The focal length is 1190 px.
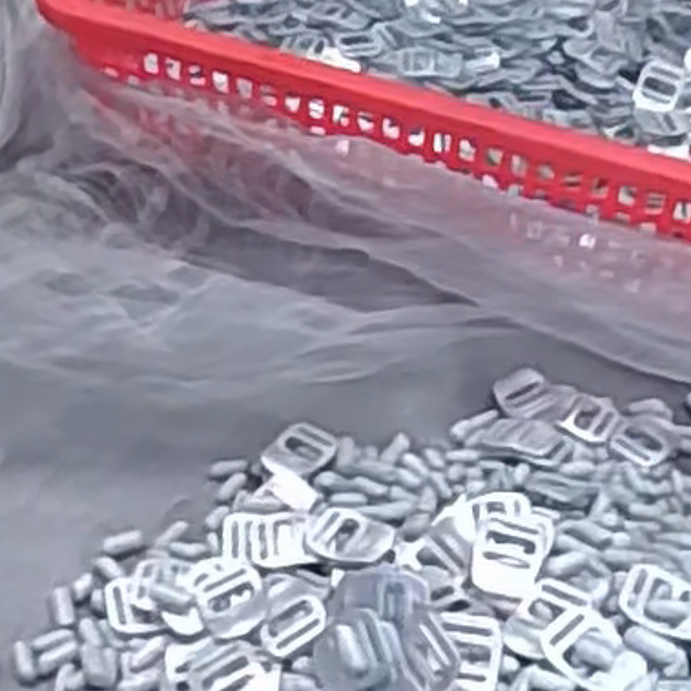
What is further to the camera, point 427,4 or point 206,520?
point 427,4

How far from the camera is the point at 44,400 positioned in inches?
23.64

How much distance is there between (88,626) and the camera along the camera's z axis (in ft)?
1.751

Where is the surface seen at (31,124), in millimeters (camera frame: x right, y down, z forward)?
(-197, -138, 750)

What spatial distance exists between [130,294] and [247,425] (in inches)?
3.61

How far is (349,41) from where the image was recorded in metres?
0.762

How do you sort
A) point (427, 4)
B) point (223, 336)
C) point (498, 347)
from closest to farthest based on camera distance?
point (223, 336)
point (498, 347)
point (427, 4)

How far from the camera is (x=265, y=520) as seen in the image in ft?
1.861

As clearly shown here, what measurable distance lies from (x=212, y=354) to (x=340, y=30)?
0.924ft

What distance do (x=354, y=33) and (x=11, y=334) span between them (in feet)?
1.051

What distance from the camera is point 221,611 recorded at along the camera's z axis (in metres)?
0.527

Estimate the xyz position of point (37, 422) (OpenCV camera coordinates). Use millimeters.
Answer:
(-157, 39, 610)

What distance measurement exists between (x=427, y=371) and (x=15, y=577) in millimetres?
226

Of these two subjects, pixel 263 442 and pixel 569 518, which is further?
pixel 263 442

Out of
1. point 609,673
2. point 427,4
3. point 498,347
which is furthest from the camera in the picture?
point 427,4

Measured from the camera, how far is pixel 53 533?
1.894ft

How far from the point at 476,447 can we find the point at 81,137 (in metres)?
0.308

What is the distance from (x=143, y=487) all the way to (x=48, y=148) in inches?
10.13

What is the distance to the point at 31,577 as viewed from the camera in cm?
55.8

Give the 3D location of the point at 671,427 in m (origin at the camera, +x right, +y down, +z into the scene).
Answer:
(0.174, 0.044, 0.634)

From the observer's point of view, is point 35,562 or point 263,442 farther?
point 263,442

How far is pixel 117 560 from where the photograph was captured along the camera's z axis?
1.843 feet

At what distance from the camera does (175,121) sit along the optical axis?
2.258 feet
